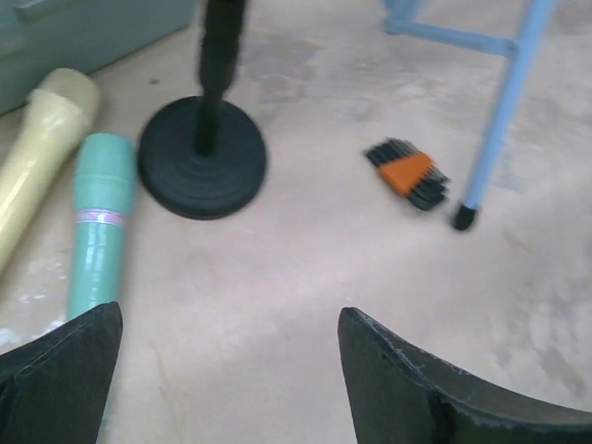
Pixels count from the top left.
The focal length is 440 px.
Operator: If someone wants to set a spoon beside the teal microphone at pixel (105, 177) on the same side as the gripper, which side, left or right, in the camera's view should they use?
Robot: right
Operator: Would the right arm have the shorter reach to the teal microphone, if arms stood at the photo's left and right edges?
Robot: no
